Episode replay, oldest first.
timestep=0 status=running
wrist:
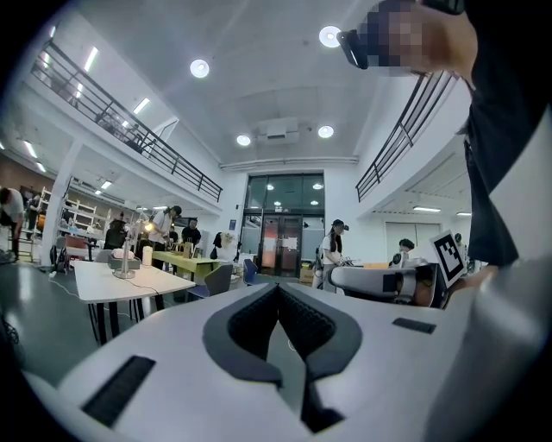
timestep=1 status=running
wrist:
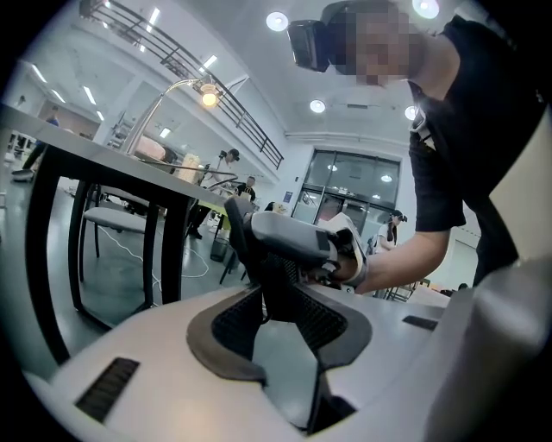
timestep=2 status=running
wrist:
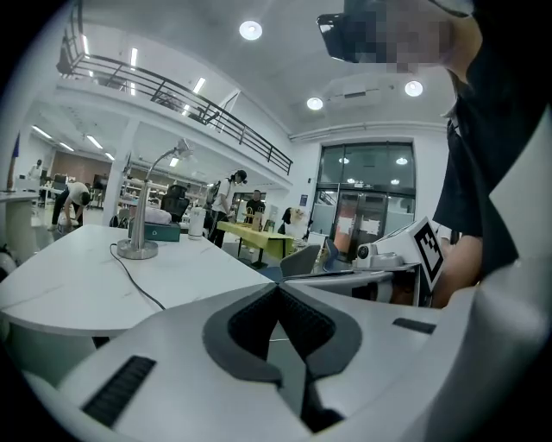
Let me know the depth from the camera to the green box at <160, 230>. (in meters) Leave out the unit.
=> 0.48
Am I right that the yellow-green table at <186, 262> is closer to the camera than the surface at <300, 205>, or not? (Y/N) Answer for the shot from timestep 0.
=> Y
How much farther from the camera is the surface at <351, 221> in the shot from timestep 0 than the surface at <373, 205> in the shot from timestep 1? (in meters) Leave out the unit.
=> 0.74
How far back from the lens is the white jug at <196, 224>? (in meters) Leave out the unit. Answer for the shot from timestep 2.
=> 0.65
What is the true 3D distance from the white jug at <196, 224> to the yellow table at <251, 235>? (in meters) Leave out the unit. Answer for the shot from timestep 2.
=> 0.99
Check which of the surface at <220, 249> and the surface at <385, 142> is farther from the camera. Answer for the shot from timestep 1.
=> surface at <385, 142>
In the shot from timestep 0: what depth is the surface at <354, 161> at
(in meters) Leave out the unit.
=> 4.71
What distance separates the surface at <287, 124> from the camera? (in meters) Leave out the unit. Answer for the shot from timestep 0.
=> 3.92
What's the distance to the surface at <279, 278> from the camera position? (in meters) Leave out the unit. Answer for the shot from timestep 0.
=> 4.59
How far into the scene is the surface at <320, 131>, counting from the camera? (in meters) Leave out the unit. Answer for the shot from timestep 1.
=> 4.67
